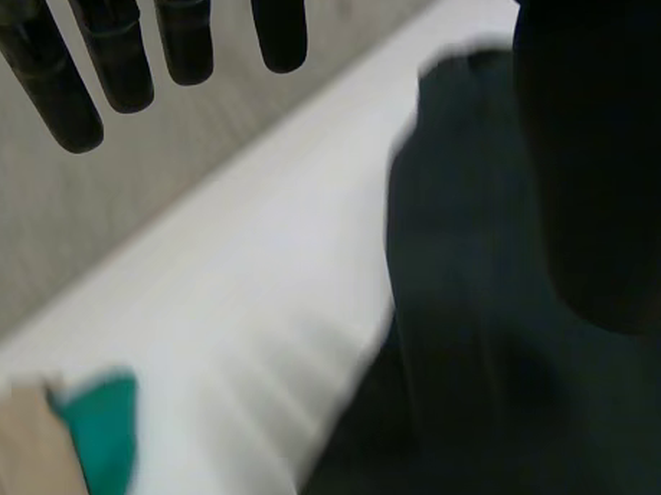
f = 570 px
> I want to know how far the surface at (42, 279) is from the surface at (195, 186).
Around 21.5cm.
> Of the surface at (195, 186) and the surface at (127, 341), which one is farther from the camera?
The surface at (195, 186).
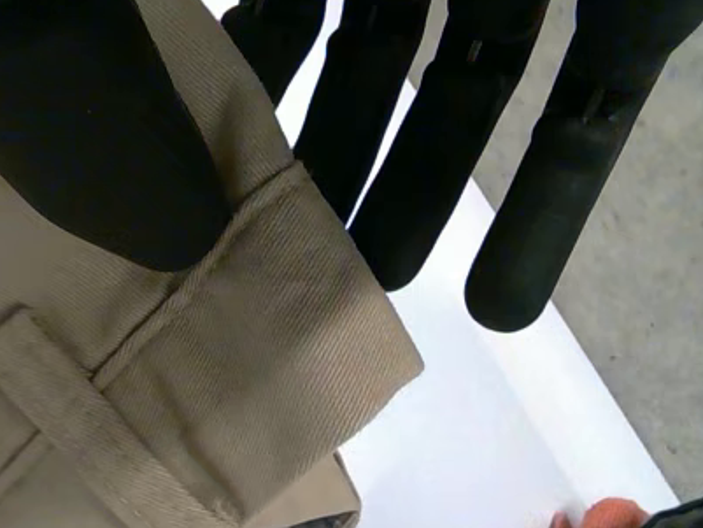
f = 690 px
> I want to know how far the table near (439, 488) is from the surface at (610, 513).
Around 10.4cm.
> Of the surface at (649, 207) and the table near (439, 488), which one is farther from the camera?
The surface at (649, 207).
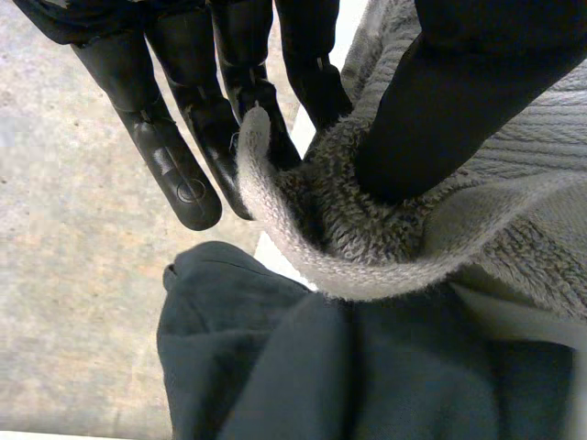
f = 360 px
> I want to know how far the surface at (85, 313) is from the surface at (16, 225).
Around 15.4cm.
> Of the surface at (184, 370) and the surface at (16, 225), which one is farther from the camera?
The surface at (16, 225).
